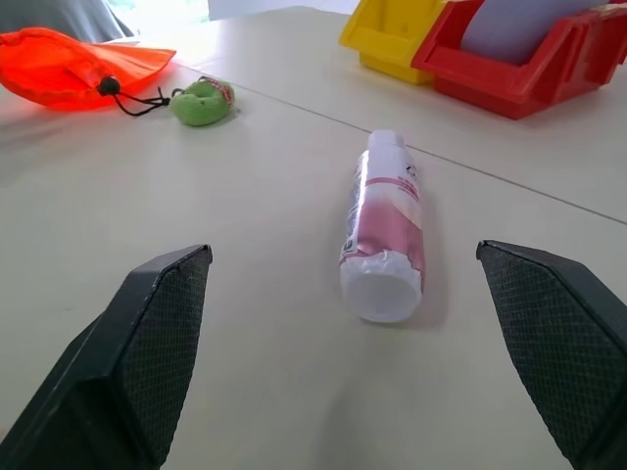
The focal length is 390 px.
**Question:** please estimate depth for the tube seen at (384, 240)
Report lengths in metres. Roughly is fine.
**Answer:** ~0.17 m

**Question:** How far back from the lens is point (567, 336)? Report lengths in metres. Roughly is fine.
**Answer:** ~0.07 m

**Question:** Distance to point (172, 122) exceeds distance to point (403, 187) by how much? Report lengths in metres. Roughly is fine.
**Answer:** ~0.16 m

**Question:** When you look at this photo, can you tell me which of the two, point (443, 157) or point (378, 368), is positioned farther away from the camera that took it?
**Answer:** point (443, 157)

